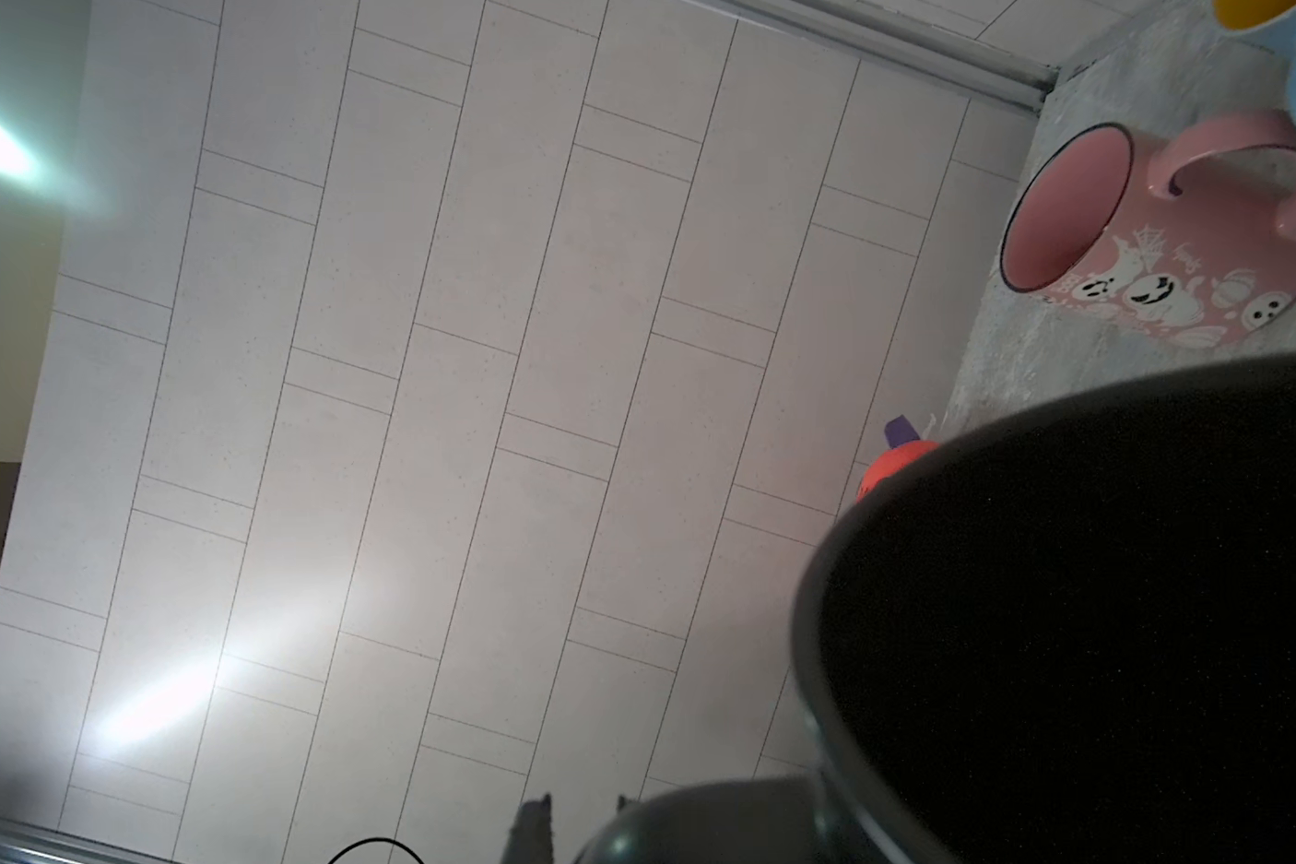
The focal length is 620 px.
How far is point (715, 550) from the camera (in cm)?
69.4
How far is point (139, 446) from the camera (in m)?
0.686
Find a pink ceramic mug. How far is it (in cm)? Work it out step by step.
Pixel: (1151, 239)
Edge pixels: (1154, 136), (1171, 341)
Span in the image = sqrt((1171 - 1154)**2 + (341 - 136)**2) = 206 px
Actual span ~ 11.1 cm
Depth = focal length * actual span / span in the image = 620 * 11.1 / 206 = 33.4 cm
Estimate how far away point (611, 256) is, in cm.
66.3
